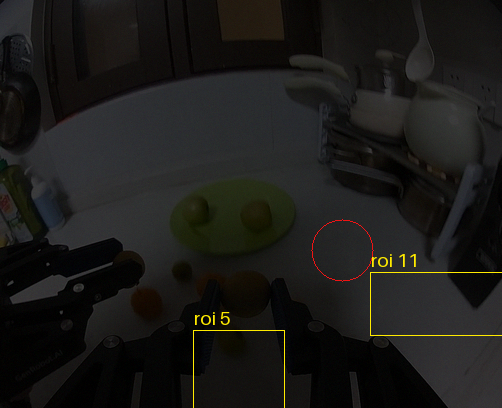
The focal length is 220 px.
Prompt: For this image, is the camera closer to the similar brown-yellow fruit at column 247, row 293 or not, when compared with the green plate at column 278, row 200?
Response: yes

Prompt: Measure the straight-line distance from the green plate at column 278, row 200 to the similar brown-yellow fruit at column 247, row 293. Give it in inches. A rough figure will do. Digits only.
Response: 12

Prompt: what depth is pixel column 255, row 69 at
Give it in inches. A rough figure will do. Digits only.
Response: 20

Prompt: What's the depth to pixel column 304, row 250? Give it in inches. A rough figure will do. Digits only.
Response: 13

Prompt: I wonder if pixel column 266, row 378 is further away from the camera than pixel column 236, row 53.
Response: no

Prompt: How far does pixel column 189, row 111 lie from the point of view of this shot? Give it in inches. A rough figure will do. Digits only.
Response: 18

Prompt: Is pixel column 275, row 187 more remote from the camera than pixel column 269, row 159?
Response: no

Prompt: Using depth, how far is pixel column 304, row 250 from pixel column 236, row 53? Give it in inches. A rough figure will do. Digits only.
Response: 19

